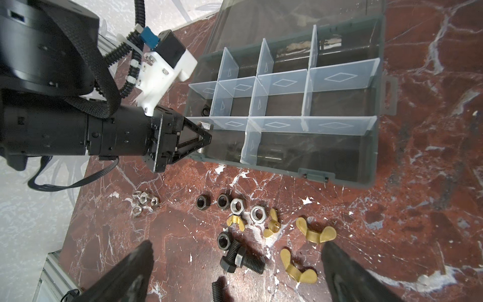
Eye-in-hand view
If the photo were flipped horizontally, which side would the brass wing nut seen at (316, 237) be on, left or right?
left
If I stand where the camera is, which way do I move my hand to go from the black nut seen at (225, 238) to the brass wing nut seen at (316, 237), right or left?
right
